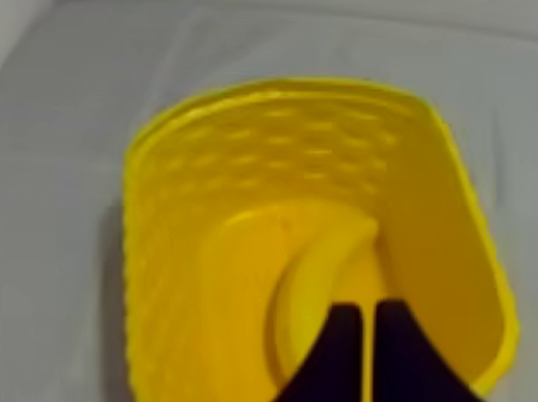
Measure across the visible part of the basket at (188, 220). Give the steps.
Physical span ≈ 19.9 cm
Edges: (123, 273), (500, 267)
Apparent span = √((500 - 123)² + (273 - 267)²) = 377 px
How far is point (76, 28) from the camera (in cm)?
62.6
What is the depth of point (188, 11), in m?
0.64
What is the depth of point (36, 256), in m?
0.46
